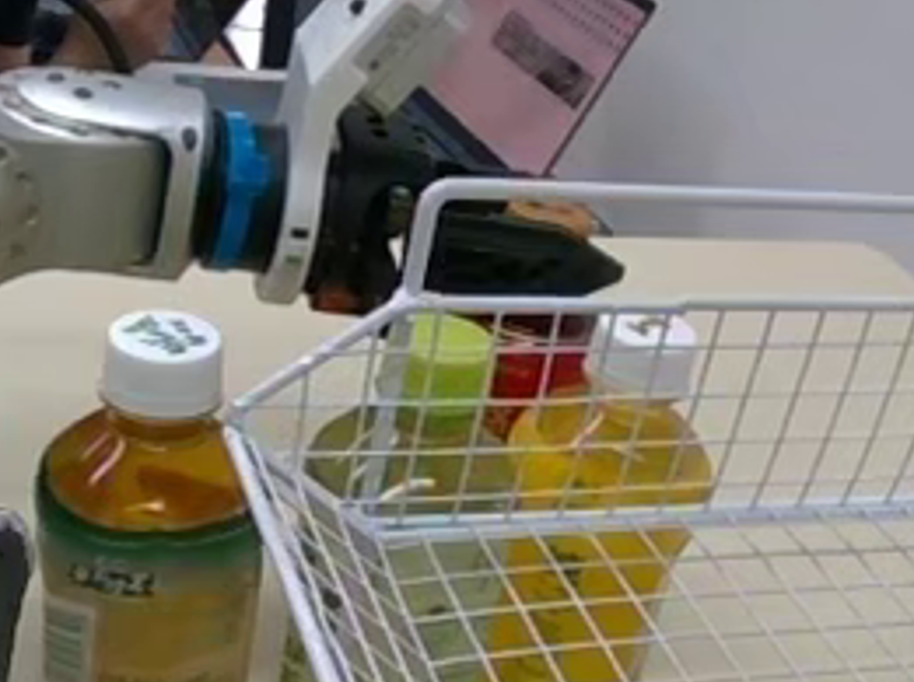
Is the white cap at <166, 358> less than 5.6cm wide from edge to edge?
Options: Yes | No
Yes
Toward which side of the frame must the laptop be moved to get to the white cap at <166, 358>? Say left or right.
Options: right | left
left
In terms of the image's left and right, which way does the small yellow bottle go to reach the white cap at <166, 358>?
Options: right | left
left
In image coordinates, must the laptop move up or down to reach the white cap at <166, 358>?
Options: down | up
down
vertically in the picture, does the small yellow bottle go down or up to reach the laptop?
Options: up | down
up
Suppose the laptop doesn't move. Would the small yellow bottle have to travel farther from the camera or closer to the camera to reach it?
Options: farther | closer
farther
If the gripper picked up the white cap at <166, 358>, would it bring it closer to the camera or farther from the camera to place it at the laptop?
Options: farther | closer
farther
